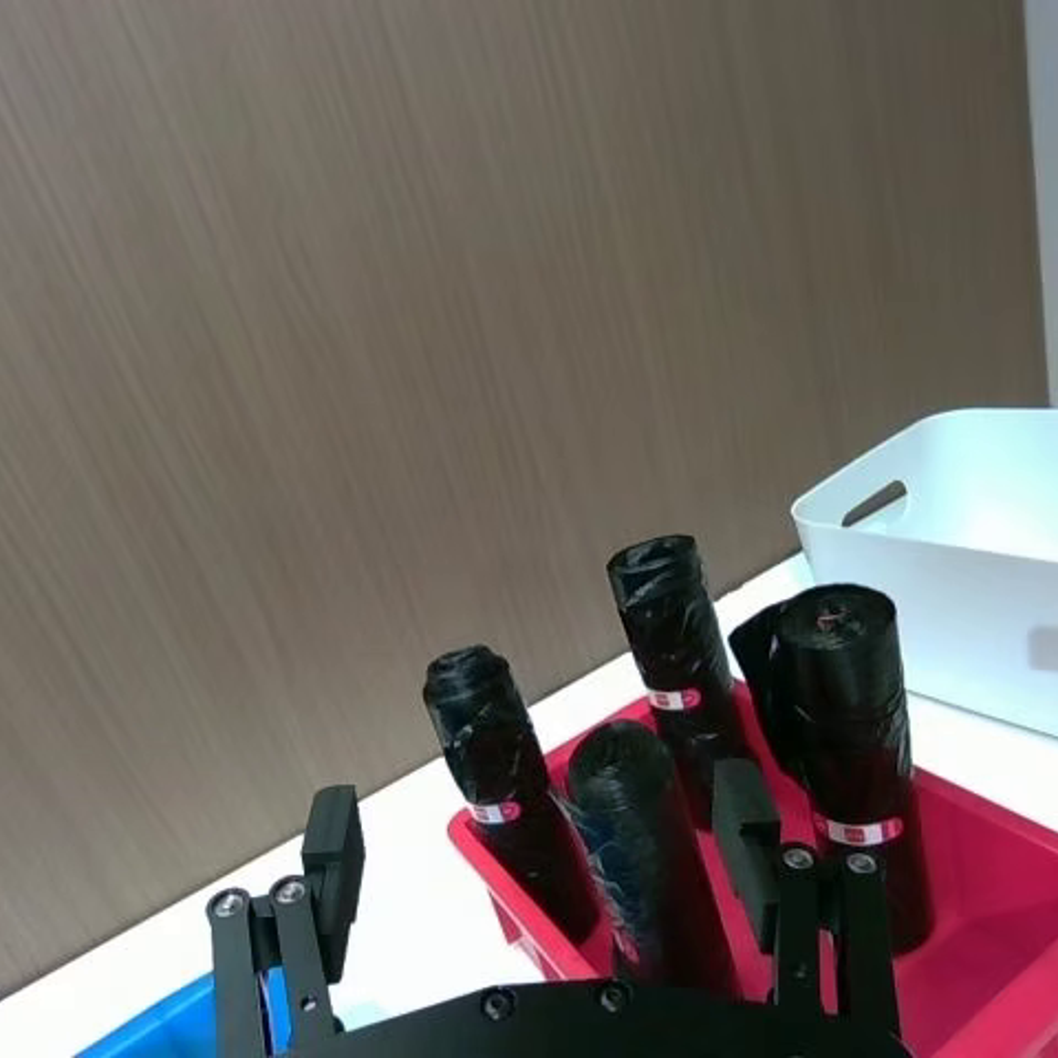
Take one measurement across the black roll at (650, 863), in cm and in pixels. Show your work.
Physical span ≈ 3.7 cm
Edge pixels: (596, 879), (697, 850)
Span in pixels = sqrt((697 - 596)^2 + (879 - 850)^2) = 105 px
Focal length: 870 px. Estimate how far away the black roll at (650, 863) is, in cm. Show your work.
Distance = focal length * physical span / span in pixels = 870 * 3.7 / 105 = 30.7 cm
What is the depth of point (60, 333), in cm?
47.5
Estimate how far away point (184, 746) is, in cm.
54.7
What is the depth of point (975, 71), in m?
0.737
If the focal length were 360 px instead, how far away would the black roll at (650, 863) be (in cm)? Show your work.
Distance = focal length * physical span / span in pixels = 360 * 3.7 / 105 = 12.7 cm
